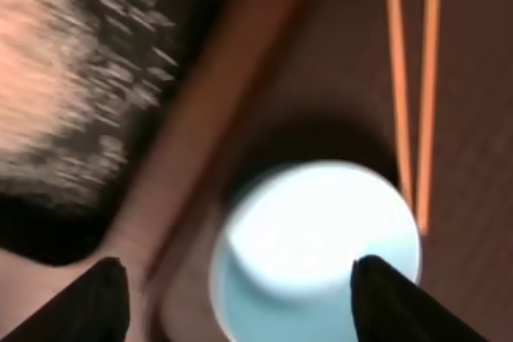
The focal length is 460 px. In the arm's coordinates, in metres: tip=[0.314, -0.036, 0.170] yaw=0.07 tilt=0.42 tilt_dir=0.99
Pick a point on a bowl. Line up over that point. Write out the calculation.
Bowl: pixel (310, 245)
Going straight down, the gripper lands at: (153, 140)
Gap right in the image ≈ 0.097 m
Gap up in the image ≈ -0.071 m
Image right, in the arm's axes = (cos(yaw), sin(yaw)) = (cos(0.07), sin(0.07)) = (0.998, 0.070)
Image up, in the arm's axes = (-sin(yaw), cos(yaw)) = (-0.070, 0.998)
Move = gap right * image right + gap up * image up = 0.097 * (0.998, 0.070) + (-0.071) * (-0.070, 0.998) = (0.102, -0.064) m
Goal = tip + move = (0.314, -0.036) + (0.102, -0.064) = (0.416, -0.100) m
Distance to move = sqrt(0.102^2 + (-0.064)^2) = 0.120 m
Lined up before the move (within 0.02 m)? 0.120 >= 0.02, so no
